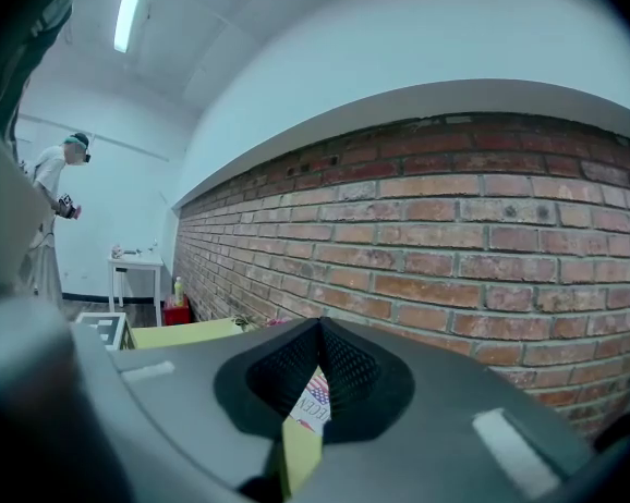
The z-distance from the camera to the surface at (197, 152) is 1185 millimeters.
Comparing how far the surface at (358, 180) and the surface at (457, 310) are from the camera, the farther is the surface at (358, 180).
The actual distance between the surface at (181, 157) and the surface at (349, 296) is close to 2991 millimeters.
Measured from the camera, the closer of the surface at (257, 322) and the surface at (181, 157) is the surface at (257, 322).
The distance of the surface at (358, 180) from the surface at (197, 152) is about 1583 millimeters.
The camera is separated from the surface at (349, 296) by 405 millimeters.
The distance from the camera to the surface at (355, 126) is 364 millimeters.
